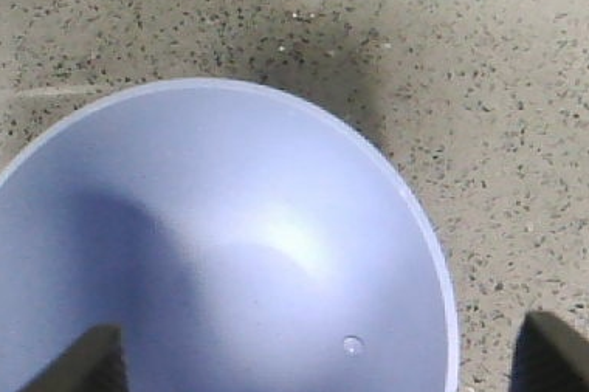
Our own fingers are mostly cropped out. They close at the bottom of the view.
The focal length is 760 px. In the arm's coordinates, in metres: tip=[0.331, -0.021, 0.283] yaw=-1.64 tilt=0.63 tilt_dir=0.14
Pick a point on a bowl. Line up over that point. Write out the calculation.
Bowl: at (211, 216)
Going straight down, the gripper lands at: (389, 366)
Gap right in the picture ≈ -0.064 m
Gap up in the picture ≈ 0.056 m
Picture right, in the arm's axes = (cos(yaw), sin(yaw)) = (cos(-1.64), sin(-1.64)) = (-0.069, -0.998)
Picture up, in the arm's axes = (-sin(yaw), cos(yaw)) = (0.998, -0.069)
Move = gap right * picture right + gap up * picture up = -0.064 * (-0.069, -0.998) + 0.056 * (0.998, -0.069) = (0.060, 0.060) m
Goal = tip + move = (0.331, -0.021) + (0.060, 0.060) = (0.391, 0.039) m
Distance to move = sqrt(0.060^2 + 0.060^2) = 0.085 m
Already lined up (within 0.02 m)? 0.085 >= 0.02, so no
